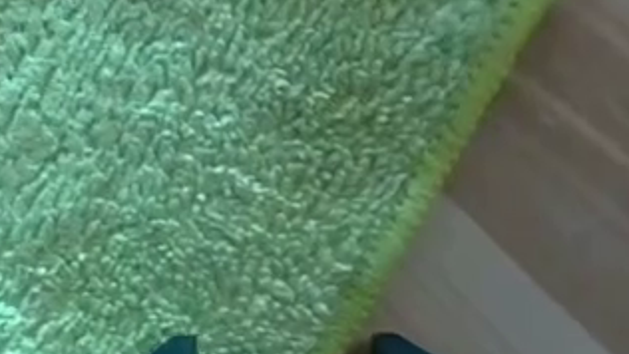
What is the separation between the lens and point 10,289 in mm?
117

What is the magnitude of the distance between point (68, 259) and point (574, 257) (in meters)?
0.09

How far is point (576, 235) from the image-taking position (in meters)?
0.10

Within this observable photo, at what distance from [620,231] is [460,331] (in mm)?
28

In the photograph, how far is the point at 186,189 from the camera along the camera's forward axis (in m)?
0.11

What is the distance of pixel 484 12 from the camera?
110mm

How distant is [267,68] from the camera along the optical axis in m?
0.11

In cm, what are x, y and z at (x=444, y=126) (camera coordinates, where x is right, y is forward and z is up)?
(2.0, 10.9, 0.8)

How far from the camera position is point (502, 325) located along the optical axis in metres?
0.10

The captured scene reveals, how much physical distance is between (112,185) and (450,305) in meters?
0.06

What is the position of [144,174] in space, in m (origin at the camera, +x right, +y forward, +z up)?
(-0.031, 0.115, 0.001)

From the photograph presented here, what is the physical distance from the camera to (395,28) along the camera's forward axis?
0.366 ft

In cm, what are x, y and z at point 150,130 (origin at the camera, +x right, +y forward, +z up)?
(-3.0, 11.6, 0.8)

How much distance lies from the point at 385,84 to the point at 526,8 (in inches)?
0.94

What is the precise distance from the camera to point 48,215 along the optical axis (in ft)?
0.38

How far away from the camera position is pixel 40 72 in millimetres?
120
